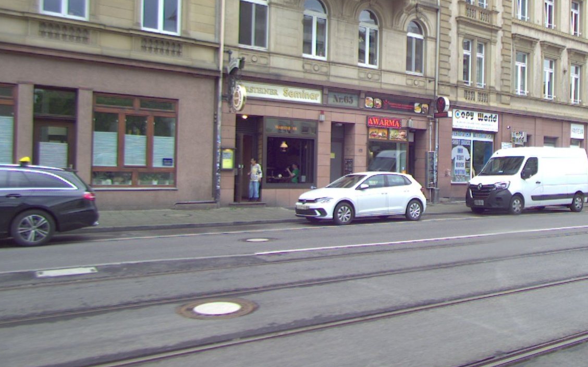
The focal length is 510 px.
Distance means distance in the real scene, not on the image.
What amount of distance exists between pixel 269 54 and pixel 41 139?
8168 millimetres

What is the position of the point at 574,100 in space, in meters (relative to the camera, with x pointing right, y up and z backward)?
(15.38, 4.36, -26.15)

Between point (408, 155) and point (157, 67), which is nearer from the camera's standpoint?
point (157, 67)

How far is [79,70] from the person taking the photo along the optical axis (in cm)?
1541

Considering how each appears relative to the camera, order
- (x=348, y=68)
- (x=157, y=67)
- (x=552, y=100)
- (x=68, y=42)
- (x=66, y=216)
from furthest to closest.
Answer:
(x=552, y=100) > (x=348, y=68) > (x=157, y=67) > (x=68, y=42) > (x=66, y=216)

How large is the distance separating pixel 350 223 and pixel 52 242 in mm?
6426

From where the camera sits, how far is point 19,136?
14820mm

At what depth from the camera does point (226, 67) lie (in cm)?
1677

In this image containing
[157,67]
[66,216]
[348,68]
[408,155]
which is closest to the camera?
[66,216]

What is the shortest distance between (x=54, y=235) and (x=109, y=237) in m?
1.21

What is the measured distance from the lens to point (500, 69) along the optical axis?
23.3 metres

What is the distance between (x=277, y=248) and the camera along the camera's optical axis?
8.91 metres

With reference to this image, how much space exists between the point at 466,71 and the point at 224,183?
41.1 feet

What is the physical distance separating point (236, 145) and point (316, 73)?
12.9ft

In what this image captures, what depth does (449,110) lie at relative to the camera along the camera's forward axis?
21712 mm

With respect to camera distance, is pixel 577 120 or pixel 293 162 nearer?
pixel 293 162

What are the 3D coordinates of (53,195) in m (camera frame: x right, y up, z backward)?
(-4.39, -0.21, -10.39)

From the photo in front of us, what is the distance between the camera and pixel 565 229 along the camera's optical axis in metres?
11.2

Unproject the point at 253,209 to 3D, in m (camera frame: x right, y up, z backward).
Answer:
(-1.19, -0.76, -16.44)

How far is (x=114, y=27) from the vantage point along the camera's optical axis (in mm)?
15797

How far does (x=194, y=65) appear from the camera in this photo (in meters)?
16.7

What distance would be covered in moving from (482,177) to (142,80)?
11574mm

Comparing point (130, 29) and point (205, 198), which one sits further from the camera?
point (205, 198)
